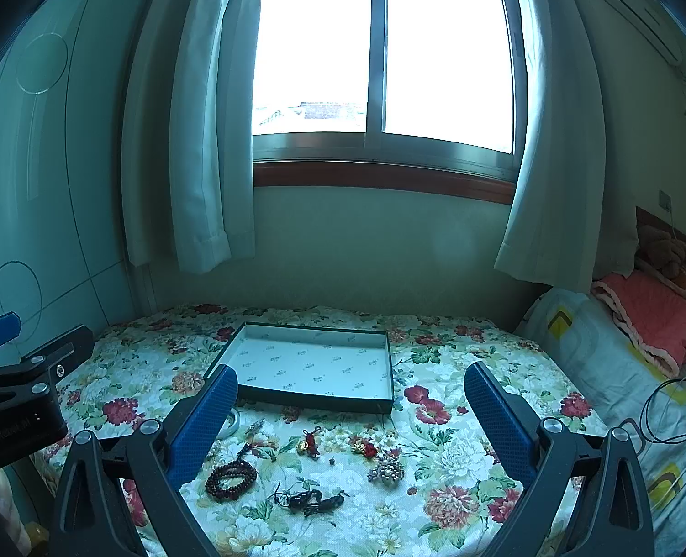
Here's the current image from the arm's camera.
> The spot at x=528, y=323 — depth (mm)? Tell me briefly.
The range from the camera to the spot at x=528, y=323 is 739 mm.
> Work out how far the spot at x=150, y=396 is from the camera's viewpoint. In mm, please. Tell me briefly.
Seen from the camera, the spot at x=150, y=396 lies at a depth of 403 mm.
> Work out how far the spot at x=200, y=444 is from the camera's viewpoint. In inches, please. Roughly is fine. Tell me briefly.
The distance between the lens and the spot at x=200, y=444 is 3 in.
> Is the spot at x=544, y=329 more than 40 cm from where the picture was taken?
Yes.
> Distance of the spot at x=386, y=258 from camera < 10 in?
No.
